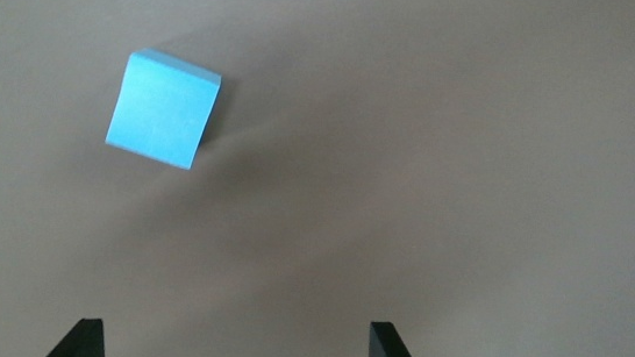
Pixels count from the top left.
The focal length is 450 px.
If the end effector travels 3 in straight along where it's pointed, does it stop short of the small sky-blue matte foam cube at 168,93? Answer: Yes
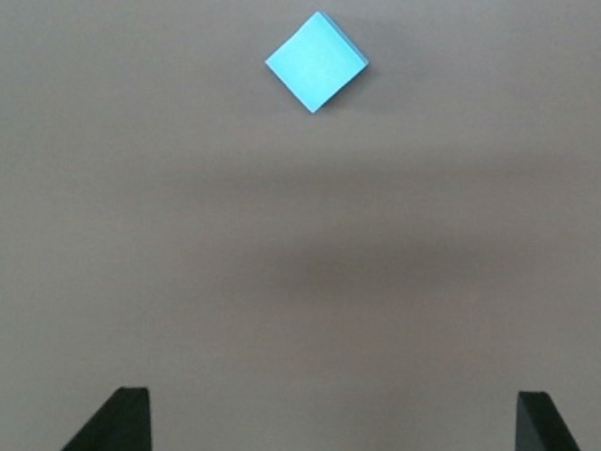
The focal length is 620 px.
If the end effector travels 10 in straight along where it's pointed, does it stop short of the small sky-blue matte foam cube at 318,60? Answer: Yes
